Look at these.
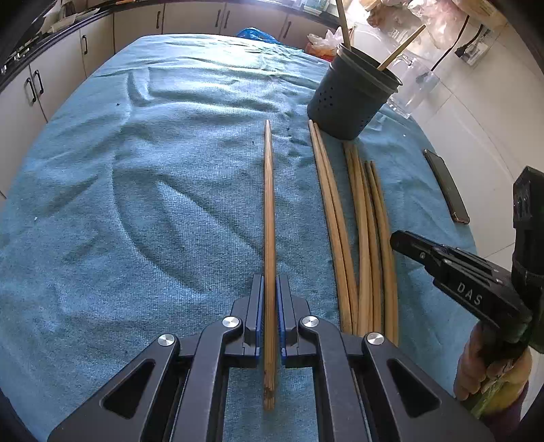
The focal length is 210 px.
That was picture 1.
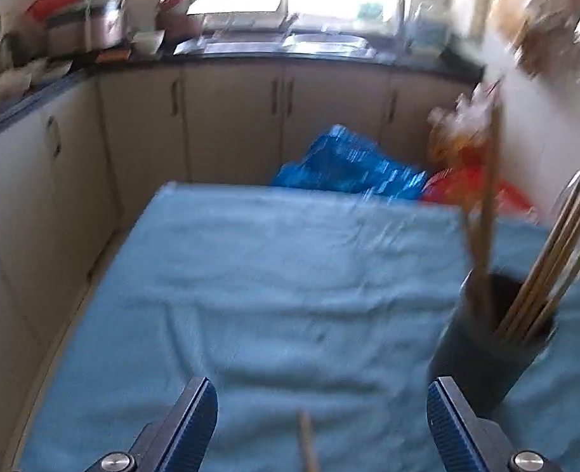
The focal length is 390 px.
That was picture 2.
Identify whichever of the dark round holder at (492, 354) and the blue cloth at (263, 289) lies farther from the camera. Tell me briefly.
The blue cloth, it's more distant.
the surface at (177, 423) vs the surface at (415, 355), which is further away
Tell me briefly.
It would be the surface at (415, 355).
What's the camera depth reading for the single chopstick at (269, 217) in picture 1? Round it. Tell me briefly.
I'd say 15 cm.
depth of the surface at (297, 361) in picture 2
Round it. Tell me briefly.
Somewhere near 33 cm.
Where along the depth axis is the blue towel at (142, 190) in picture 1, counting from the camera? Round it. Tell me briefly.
13 cm or so.
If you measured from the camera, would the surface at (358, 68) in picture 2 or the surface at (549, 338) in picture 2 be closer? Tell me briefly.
The surface at (549, 338) in picture 2 is closest.
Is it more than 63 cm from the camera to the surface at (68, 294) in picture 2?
yes
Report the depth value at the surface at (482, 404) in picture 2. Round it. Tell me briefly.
27 cm, roughly.
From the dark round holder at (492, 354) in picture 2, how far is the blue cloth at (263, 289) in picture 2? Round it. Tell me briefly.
The distance is about 24 cm.
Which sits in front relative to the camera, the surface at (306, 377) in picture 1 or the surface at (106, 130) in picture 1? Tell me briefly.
The surface at (306, 377) in picture 1 is nearer the lens.
